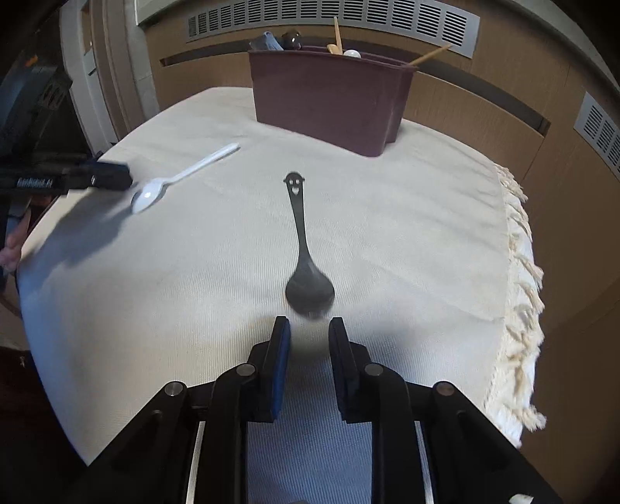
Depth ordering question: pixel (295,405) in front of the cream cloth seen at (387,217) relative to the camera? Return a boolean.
True

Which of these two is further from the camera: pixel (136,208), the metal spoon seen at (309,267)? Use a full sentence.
Out of pixel (136,208) and the metal spoon seen at (309,267), the one further from the camera is pixel (136,208).

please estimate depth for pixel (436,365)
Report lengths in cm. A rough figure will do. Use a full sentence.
In camera coordinates, pixel (436,365) has a depth of 11 cm.

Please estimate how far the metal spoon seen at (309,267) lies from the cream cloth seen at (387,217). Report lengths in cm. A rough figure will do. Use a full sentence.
The metal spoon seen at (309,267) and the cream cloth seen at (387,217) sit about 8 cm from each other.

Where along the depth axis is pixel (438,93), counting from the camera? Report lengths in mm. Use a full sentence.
In camera coordinates, pixel (438,93) has a depth of 248 mm.

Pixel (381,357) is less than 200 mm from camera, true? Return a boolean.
True

